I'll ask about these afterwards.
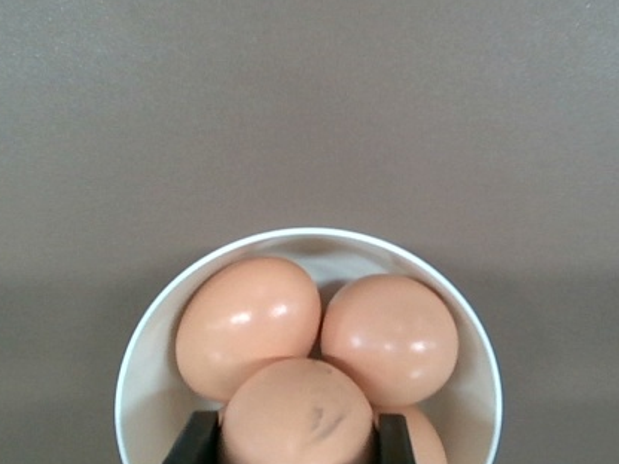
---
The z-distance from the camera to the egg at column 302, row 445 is 0.140 meters.
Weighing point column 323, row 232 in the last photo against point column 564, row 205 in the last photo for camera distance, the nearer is point column 323, row 232 in the last photo.
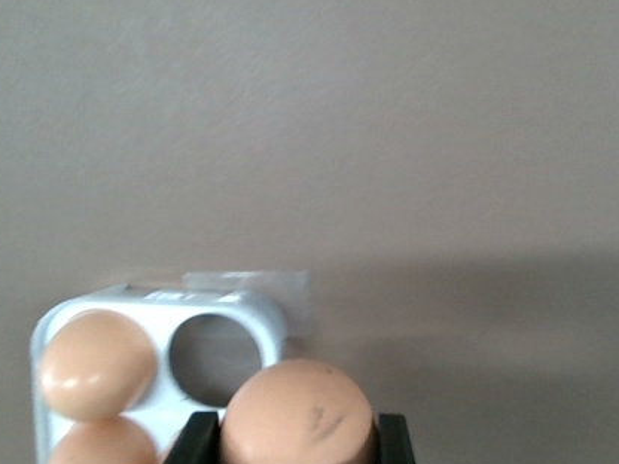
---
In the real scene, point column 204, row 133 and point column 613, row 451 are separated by 0.239 meters, point to point.
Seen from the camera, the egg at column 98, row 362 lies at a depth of 0.223 meters.
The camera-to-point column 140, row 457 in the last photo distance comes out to 0.233 meters.
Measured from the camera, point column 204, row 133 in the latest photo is 0.262 meters away.
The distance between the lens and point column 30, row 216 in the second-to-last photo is 0.216 meters.
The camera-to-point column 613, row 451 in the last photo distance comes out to 0.258 meters.
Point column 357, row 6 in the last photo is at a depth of 0.250 meters.
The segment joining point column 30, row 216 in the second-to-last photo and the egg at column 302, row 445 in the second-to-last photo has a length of 0.139 meters.
